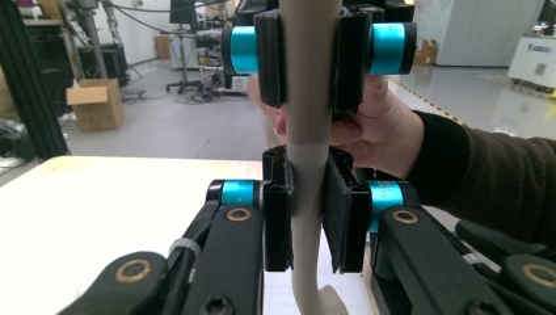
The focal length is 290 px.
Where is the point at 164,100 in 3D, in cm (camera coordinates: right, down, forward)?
(-129.0, -64.8, 322.5)

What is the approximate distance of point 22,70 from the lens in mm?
1014

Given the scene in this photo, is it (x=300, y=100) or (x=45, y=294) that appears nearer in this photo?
(x=300, y=100)

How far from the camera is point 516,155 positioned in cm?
24.8

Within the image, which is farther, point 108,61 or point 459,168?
point 108,61

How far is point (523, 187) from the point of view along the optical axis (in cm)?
25.0

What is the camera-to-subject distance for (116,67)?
10.830ft

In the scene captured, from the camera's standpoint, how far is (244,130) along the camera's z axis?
241.4 cm

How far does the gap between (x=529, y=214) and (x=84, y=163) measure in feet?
2.146

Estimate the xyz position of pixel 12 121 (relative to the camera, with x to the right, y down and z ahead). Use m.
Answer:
(-1.901, -0.258, 2.022)

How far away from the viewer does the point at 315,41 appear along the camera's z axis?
0.250 feet

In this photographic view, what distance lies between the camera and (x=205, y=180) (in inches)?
19.04

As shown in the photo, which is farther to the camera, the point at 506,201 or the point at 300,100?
the point at 506,201

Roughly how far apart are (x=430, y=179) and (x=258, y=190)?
0.210 m

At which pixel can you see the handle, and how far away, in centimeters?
[308, 131], 7.6 centimeters

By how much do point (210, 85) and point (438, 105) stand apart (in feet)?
8.469

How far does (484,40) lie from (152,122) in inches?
217.58

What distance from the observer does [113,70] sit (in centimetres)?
329.1
